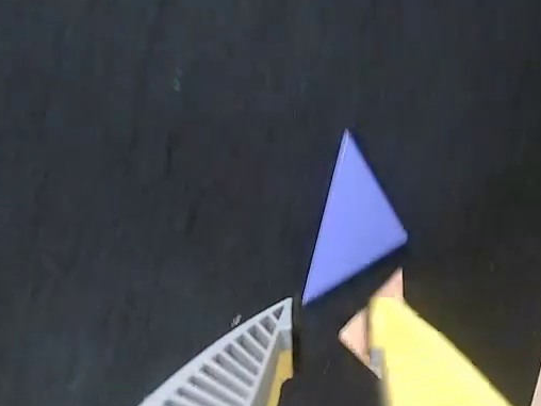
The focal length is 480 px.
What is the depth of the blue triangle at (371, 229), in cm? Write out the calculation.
True size ≈ 3.3 cm
Edges: (323, 217), (406, 238)
Apparent size = √((406 − 323)² + (238 − 217)²) = 86 px
Depth = focal length × true size / apparent size = 480 × 3.3 / 86 = 18.4 cm
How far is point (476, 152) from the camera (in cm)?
19.4
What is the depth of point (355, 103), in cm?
19.1
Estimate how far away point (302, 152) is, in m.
0.190
